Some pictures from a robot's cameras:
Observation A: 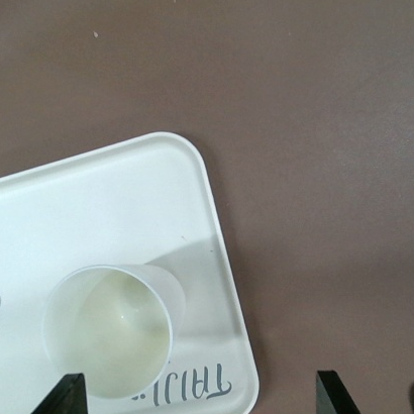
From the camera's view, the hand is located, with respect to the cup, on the right.
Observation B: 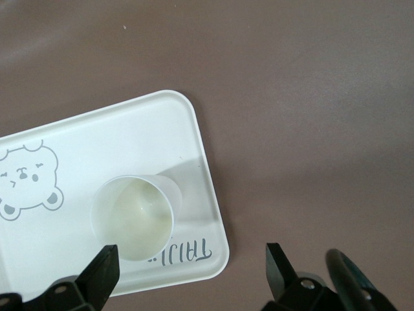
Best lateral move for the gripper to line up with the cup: left.
